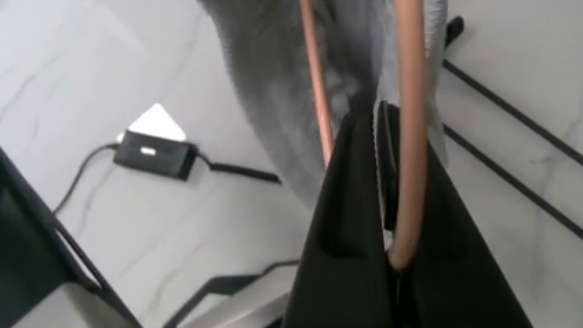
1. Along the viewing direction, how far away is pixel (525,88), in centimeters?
The depth is 105.3 cm.
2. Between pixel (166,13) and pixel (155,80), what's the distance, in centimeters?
My estimate is 23.4 cm.
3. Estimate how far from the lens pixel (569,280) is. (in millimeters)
Pixel (569,280) sits about 910 mm away.
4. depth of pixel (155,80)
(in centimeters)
Maybe 133.1 cm.
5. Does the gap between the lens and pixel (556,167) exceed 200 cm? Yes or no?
No.
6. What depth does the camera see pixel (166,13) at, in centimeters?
Around 139.5 cm.
